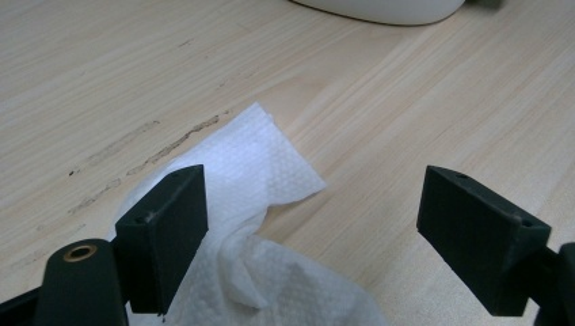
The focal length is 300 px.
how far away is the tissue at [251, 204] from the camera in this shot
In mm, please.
Approx. 139 millimetres
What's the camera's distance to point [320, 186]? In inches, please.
Approx. 5.8 inches
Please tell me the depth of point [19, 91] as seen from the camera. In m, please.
Approx. 0.204 metres
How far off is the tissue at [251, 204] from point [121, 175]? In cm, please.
Approx. 8.0 centimetres
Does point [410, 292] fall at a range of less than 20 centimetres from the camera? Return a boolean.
True
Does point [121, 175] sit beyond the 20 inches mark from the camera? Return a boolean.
False
